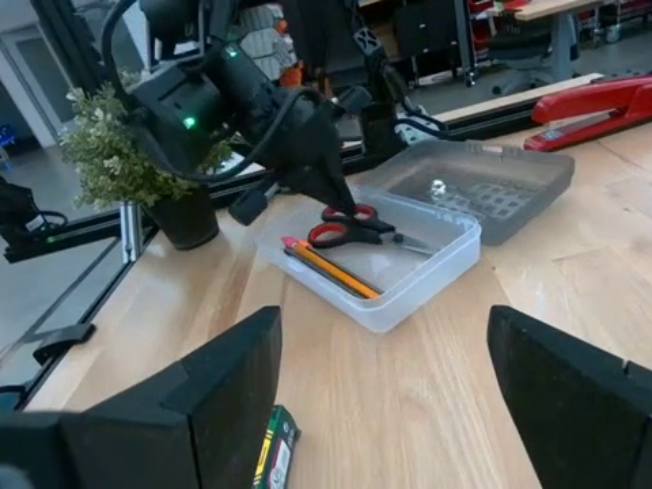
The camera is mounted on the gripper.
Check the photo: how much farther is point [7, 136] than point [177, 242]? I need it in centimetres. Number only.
455.1
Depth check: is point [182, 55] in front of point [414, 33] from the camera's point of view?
yes
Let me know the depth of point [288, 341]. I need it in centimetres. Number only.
36.0
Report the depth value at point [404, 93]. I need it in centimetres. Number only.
60.1
